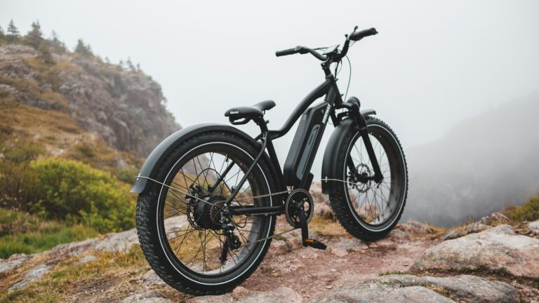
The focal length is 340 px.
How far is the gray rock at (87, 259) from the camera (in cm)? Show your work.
Endpoints: (79, 261), (95, 256)
Real span ≈ 27.2 cm
Apparent span = sqrt((95 - 79)^2 + (261 - 256)^2) = 17 px
Depth = focal length * real span / apparent span = 340 * 27.2 / 17 = 544.0 cm
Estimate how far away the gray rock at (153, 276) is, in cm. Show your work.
Endpoints: (140, 277), (165, 283)
Real span ≈ 25.9 cm
Apparent span = sqrt((165 - 140)^2 + (283 - 277)^2) = 26 px
Depth = focal length * real span / apparent span = 340 * 25.9 / 26 = 338.7 cm
